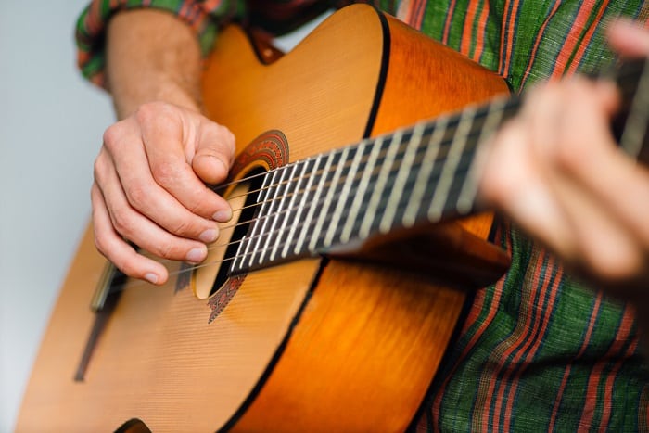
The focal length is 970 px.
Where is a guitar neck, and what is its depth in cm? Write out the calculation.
Position in the image: (370, 187)
Edge pixels: (239, 246), (517, 107)
Apparent size = sqrt((517 - 239)^2 + (246 - 107)^2) = 311 px
True size: about 23.0 cm
Distance = focal length * true size / apparent size = 970 * 23.0 / 311 = 71.7 cm
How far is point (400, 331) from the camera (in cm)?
80.0
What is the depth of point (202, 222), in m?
0.922
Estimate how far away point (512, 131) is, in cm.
61.6
